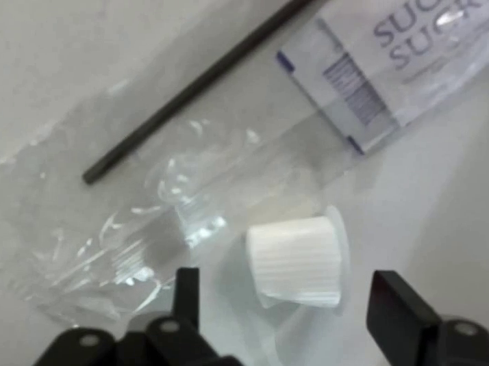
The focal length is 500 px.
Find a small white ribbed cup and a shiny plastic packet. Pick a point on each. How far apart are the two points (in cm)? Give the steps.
Small white ribbed cup: pixel (297, 249), depth: about 14.9 cm
Shiny plastic packet: pixel (84, 245), depth: about 15.8 cm
Offset across the image: about 6.5 cm
Depth offset = 15.8 - 14.9 = 0.9 cm
Total distance = sqrt(offset across the image^2 + depth offset^2) = sqrt(6.5^2 + 0.9^2) = 6.6 cm
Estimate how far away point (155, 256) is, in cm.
16.6
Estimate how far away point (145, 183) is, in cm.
15.0
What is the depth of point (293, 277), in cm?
15.0
